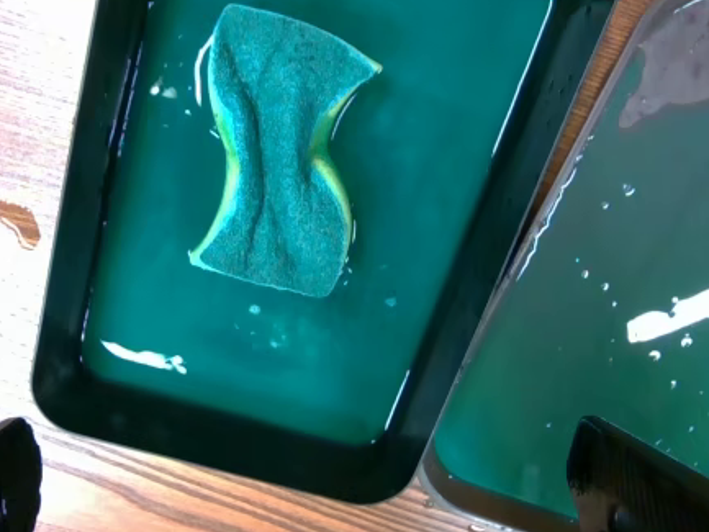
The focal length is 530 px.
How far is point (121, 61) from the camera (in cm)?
22.8
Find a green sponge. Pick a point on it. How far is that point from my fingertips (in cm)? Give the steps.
Where the fingertips would meet: pixel (300, 446), depth ≈ 9.5 cm
Green sponge: pixel (289, 71), depth ≈ 21.1 cm
Forward = object depth - fingertip depth = 21.1 - 9.5 = 11.6 cm
Right of the fingertips ≈ -0.6 cm
Down from the fingertips ≈ -10.8 cm
Total distance = √(forward² + right² + down²) = √(11.6² + (-0.6)² + (-10.8)²) = 15.9 cm
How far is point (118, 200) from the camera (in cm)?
25.6
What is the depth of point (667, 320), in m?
0.274
